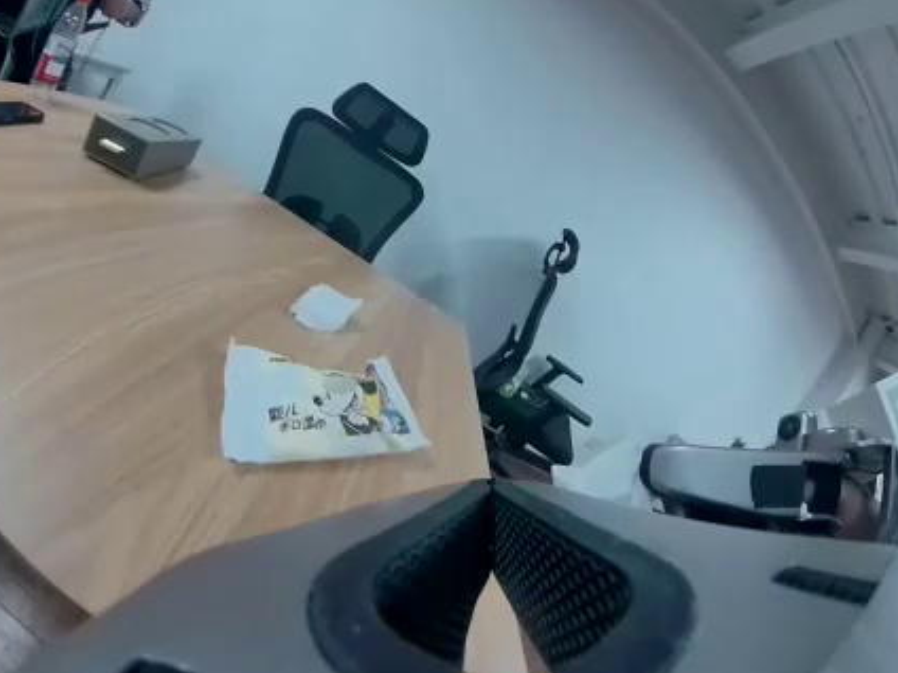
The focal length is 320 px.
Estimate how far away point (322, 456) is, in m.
0.22
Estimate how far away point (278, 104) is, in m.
1.20
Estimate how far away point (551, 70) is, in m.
1.31
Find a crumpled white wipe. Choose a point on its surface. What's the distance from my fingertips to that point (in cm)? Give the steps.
Where the fingertips would meet: at (505, 474), depth ≈ 11.0 cm
Crumpled white wipe: at (322, 303), depth ≈ 41.8 cm
Forward = object depth − fingertip depth = 41.8 − 11.0 = 30.8 cm
Right of the fingertips ≈ -23.2 cm
Down from the fingertips ≈ -8.8 cm
Distance = √(forward² + right² + down²) = √(30.8² + (-23.2)² + (-8.8)²) = 39.6 cm
